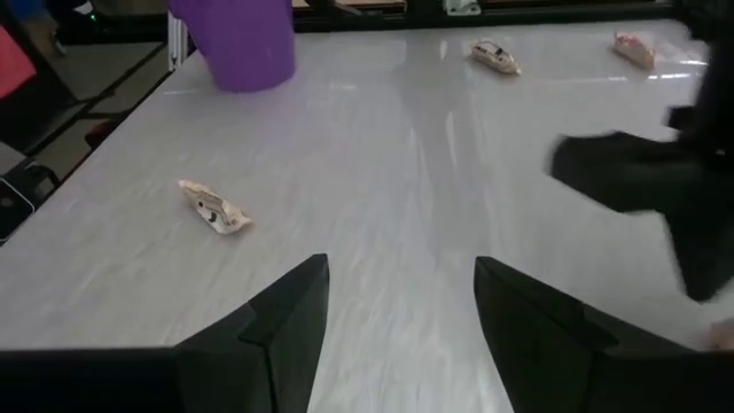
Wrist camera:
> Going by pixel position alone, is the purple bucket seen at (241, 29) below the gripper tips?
No.
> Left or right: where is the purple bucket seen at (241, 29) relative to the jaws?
Left.
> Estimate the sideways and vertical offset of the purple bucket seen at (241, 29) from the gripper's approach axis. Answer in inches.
5.9 inches to the left; 3.8 inches up.
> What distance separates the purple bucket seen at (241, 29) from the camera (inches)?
16.0 inches.
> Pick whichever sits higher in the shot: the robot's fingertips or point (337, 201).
Point (337, 201).
